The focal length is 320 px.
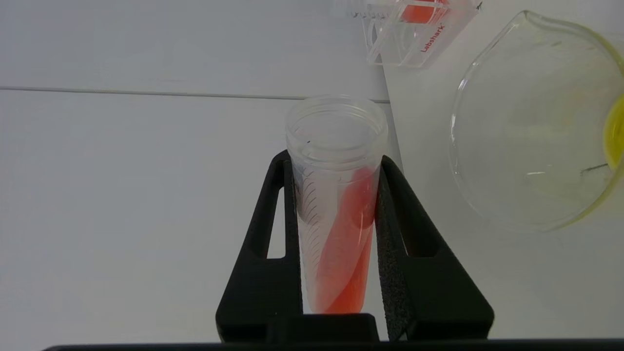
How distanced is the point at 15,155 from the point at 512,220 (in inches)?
20.15

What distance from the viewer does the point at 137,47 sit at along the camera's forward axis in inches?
16.00

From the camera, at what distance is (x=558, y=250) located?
0.221 metres

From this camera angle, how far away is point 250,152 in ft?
1.283

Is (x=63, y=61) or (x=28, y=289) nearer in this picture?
(x=28, y=289)

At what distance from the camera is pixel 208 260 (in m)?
0.344

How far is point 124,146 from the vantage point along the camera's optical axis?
1.222ft

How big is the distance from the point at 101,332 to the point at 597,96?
0.453 m

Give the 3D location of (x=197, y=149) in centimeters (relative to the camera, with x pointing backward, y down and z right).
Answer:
(-38.4, -2.8, -13.6)

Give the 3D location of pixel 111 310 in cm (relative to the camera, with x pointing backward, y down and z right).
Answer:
(-32.3, 14.3, -20.5)

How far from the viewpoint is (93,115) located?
37.6cm

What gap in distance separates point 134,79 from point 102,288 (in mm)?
249

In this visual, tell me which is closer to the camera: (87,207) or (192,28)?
(87,207)

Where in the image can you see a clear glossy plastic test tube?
[337,204]

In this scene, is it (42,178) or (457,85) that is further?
(42,178)

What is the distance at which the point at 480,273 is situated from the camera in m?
0.297

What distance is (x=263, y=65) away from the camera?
1.414 feet

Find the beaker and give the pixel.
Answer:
(531, 126)

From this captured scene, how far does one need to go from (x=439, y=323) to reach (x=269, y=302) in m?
0.035
